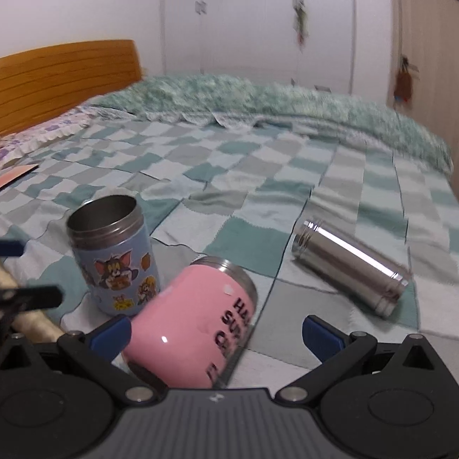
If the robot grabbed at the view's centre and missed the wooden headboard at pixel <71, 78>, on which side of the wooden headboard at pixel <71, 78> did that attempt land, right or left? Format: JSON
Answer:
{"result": "right"}
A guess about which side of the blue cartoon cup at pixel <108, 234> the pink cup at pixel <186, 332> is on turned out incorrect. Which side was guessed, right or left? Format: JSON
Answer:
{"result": "left"}
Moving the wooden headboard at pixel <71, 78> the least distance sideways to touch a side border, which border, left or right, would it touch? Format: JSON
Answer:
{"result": "left"}
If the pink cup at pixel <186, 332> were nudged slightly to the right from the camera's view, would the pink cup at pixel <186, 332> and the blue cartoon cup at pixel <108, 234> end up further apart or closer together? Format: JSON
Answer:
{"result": "further apart"}
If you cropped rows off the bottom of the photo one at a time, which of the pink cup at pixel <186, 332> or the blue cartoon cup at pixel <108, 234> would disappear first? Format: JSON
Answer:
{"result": "the pink cup"}
